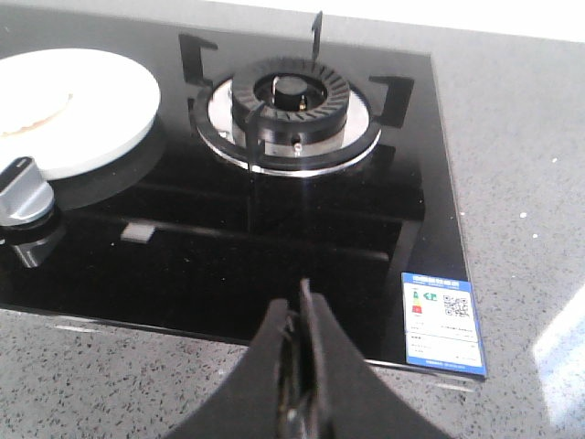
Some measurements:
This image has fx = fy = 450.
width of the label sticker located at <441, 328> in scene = 4.8 cm
